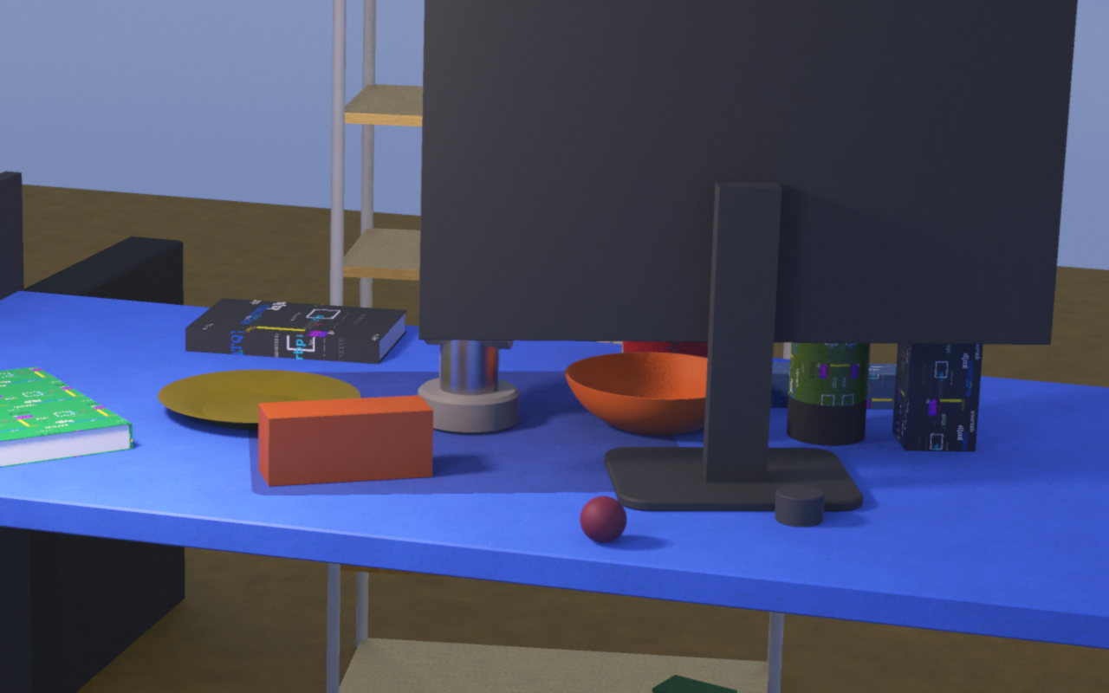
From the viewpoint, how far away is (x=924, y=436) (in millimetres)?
2524

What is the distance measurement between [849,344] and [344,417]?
0.498 metres

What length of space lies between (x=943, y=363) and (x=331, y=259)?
1.313 m

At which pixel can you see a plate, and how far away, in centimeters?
(245, 392), 263.9 centimeters

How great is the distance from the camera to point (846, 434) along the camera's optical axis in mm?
2537

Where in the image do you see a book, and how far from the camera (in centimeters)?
(296, 331), 280.8 centimeters

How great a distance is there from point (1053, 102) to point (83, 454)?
36.83 inches

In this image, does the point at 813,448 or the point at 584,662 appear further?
the point at 584,662

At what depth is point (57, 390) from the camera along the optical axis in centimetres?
255.3

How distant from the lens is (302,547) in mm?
2251

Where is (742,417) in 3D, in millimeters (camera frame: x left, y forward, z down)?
(-168, 2360, 64)

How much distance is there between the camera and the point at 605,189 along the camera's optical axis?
7.626 feet

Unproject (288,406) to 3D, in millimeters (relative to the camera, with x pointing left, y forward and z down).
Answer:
(239, 2375, 54)

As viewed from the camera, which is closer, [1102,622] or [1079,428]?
[1102,622]

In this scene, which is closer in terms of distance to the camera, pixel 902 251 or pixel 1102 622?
pixel 1102 622

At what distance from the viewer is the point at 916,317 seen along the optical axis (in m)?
2.378

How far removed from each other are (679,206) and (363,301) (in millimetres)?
1622

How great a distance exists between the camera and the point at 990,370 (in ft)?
19.075

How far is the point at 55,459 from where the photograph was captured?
241.5 cm
